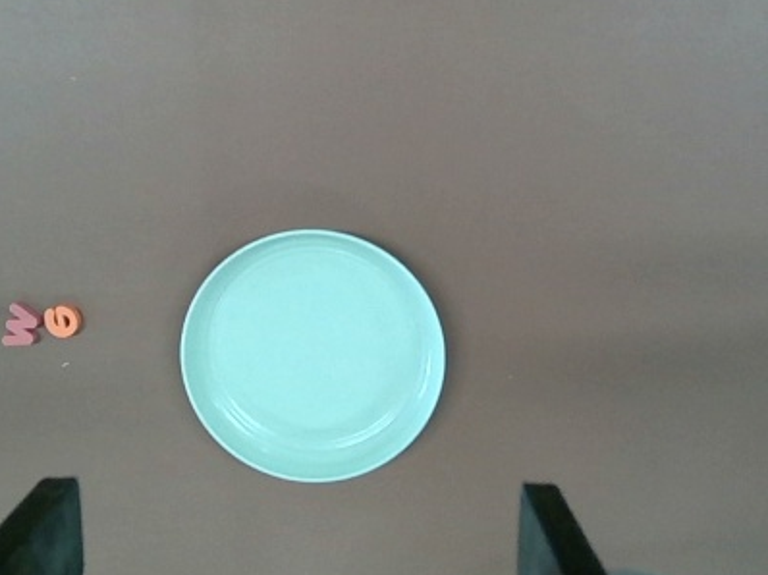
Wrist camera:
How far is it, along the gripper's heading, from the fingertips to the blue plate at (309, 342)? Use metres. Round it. 0.41 meters
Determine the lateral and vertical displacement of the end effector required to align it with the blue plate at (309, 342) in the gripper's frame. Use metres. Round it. 0.02 meters to the left, then 0.08 meters down
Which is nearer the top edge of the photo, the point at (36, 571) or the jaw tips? The jaw tips
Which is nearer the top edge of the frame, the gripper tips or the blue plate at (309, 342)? The blue plate at (309, 342)
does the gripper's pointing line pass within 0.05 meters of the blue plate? Nope
